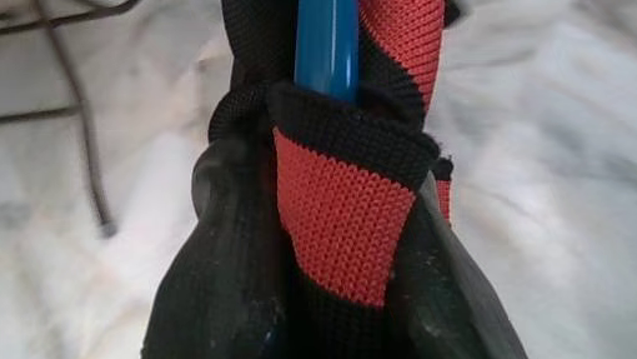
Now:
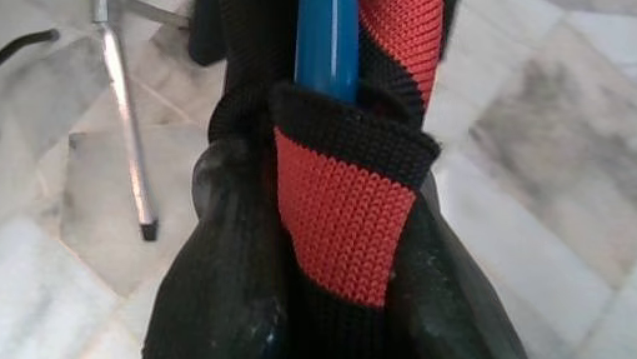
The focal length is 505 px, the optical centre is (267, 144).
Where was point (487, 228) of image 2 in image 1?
[602, 83]
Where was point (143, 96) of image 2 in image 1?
hidden
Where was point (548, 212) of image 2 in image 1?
out of view
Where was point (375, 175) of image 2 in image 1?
on the gripper
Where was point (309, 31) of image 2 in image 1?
on the gripper
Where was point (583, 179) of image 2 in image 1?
out of view
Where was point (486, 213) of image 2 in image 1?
[599, 71]
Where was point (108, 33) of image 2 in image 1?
out of view
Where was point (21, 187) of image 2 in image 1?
[163, 108]
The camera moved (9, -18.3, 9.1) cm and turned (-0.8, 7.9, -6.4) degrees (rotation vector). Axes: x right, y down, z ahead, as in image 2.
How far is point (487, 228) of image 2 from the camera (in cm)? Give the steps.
Match in image 1: (602, 83)
Lens distortion: small
With the camera's turn undone = (602, 83) rotated by (0.8, -7.9, 6.4) degrees = (515, 112)
Shift in y = 112 - 228 = -116 px
Pixels from centre = 112 - 144 = -32 px
Depth = (focal length * move down - pixels from centre * move ahead) / shift = (505 * (-18.3) - (-32) * 9.1) / (-116) = (-9241.5 - (-291.2)) / (-116) = -8950.3 / (-116) = 77.2 cm
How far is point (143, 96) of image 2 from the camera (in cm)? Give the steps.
Match in image 1: hidden, so can't triangulate
Estimated depth: about 90.9 cm
